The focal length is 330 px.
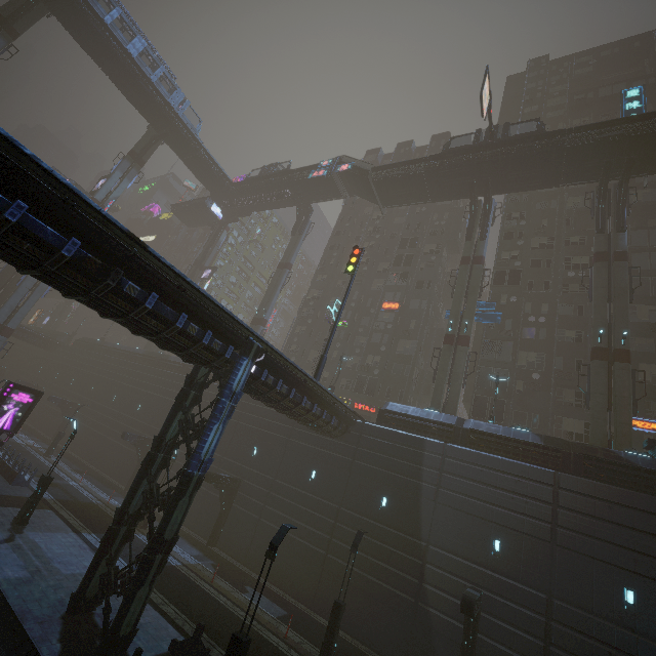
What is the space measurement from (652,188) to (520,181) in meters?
16.8

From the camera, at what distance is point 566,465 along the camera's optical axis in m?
18.7

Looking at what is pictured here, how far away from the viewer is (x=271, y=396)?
57.9 feet

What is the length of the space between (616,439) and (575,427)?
7.45 metres

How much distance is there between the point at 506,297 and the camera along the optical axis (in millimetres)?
35000

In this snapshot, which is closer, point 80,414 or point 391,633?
point 391,633

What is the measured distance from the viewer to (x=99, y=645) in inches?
430

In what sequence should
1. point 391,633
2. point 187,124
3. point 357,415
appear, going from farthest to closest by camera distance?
point 187,124
point 357,415
point 391,633

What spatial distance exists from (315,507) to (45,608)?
1477 cm

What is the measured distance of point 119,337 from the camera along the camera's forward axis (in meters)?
66.5

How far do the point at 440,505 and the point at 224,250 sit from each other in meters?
64.7

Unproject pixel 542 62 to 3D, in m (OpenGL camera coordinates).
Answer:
(33.84, 41.92, -51.69)

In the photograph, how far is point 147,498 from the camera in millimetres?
13352

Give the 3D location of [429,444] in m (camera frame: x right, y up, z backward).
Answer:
(6.82, -7.78, -21.94)

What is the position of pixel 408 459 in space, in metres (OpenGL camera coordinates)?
(5.41, -8.86, -22.06)

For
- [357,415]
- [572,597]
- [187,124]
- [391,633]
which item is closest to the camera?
[572,597]

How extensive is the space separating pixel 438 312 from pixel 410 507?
28.8 meters

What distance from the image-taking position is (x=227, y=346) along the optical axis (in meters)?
14.2

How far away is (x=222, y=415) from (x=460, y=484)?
15.0 m

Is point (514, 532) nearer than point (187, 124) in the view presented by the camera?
Yes

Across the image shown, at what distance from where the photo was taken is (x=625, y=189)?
27.8m

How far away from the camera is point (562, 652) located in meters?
15.1

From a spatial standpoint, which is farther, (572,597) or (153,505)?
(572,597)
